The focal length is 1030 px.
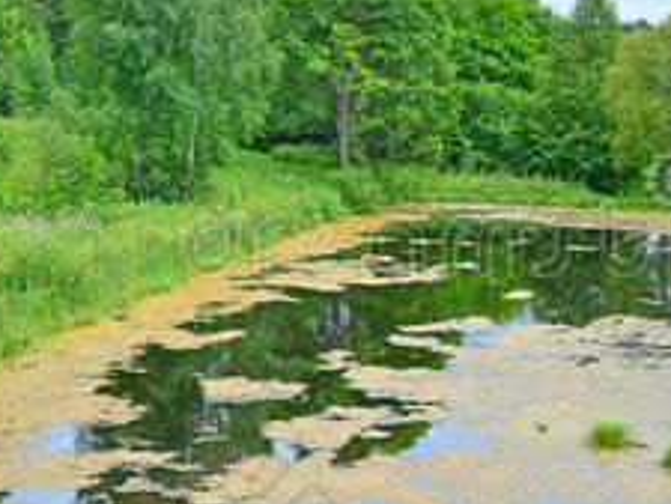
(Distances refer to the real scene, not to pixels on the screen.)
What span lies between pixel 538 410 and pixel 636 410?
1148 millimetres

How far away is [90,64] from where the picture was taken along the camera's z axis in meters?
27.3

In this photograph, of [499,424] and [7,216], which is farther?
[7,216]

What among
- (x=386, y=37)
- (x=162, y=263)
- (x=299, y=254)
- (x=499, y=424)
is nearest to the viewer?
(x=499, y=424)

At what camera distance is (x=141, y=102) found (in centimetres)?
2705

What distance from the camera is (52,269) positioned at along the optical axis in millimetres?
16348

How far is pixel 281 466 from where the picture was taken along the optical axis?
33.6ft

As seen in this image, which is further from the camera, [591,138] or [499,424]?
[591,138]

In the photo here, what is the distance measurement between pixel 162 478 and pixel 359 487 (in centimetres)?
182

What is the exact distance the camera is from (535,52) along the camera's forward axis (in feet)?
164

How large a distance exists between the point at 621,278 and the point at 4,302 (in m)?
12.3

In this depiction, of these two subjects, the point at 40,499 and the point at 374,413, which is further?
the point at 374,413

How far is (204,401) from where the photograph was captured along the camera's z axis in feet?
41.2

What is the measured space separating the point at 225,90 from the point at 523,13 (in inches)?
1038

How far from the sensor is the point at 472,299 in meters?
19.2

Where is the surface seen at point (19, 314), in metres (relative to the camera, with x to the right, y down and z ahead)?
(-4.19, 0.83, 15.16)

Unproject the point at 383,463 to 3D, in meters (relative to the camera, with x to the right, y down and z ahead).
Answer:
(0.49, 2.06, 10.23)

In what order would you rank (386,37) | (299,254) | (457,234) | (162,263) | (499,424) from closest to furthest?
1. (499,424)
2. (162,263)
3. (299,254)
4. (457,234)
5. (386,37)

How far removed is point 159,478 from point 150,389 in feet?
10.2

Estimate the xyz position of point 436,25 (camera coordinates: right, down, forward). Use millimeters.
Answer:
(3800, -8475, 38242)

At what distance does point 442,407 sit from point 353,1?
88.5ft

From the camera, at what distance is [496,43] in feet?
159

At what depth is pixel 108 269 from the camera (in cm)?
1833
